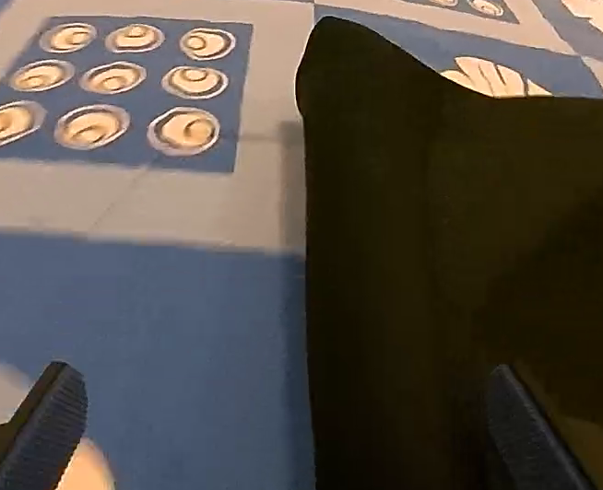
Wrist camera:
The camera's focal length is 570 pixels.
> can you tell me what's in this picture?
a large dark, soft-looking item with a pointed corner rests on a blue, grey and cream cloth with shell-like designs, with two gripper fingers at the bottom edges.
> Is the camera closer to the spot at (218, 62) than to the bed at (114, 280)? Return a boolean.
false
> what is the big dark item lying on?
a patterned cloth
> For this image, is the spot at (116, 410) less than 7 cm away from the camera? Return a boolean.
false
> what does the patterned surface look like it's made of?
some kind of fabric
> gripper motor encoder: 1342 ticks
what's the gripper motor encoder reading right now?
1342 ticks
